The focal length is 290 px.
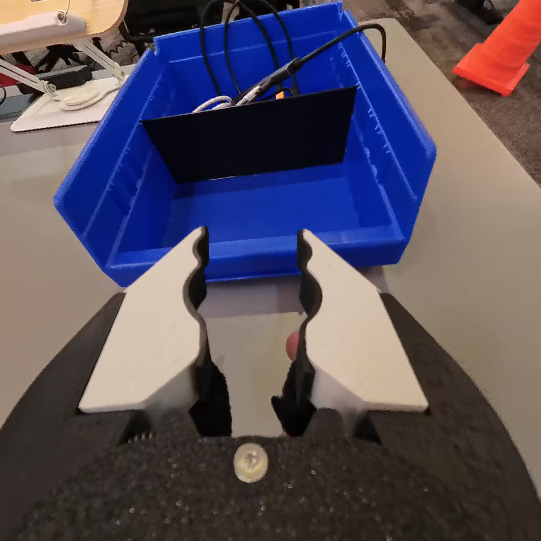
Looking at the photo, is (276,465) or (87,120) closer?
(276,465)

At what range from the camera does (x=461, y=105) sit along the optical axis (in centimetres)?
34.3

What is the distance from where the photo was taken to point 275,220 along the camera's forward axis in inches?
10.76

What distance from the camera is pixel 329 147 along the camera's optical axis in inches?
11.44

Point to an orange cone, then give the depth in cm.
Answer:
[526,20], 129.2 cm

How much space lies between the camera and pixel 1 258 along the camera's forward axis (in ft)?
0.956

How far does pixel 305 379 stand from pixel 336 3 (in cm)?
39.2

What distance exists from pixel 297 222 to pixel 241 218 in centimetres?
5.4

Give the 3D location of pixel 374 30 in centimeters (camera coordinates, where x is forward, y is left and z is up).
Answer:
(50.5, -17.9, 42.0)

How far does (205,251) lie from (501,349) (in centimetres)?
18.9

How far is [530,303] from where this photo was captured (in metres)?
0.204

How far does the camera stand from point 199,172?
12.14 inches

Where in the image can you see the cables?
(264, 86)

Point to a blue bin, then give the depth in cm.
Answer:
(118, 175), 22.1 cm

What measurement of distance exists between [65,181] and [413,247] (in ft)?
0.832

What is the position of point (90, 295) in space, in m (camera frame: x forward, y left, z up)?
(0.251, 0.160, -0.022)

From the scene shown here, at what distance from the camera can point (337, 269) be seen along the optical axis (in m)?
0.105

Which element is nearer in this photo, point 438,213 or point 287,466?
point 287,466

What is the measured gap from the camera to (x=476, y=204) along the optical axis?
257 mm

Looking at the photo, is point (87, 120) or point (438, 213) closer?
point (438, 213)

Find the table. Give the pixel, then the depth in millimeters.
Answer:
[1,213], 337 millimeters
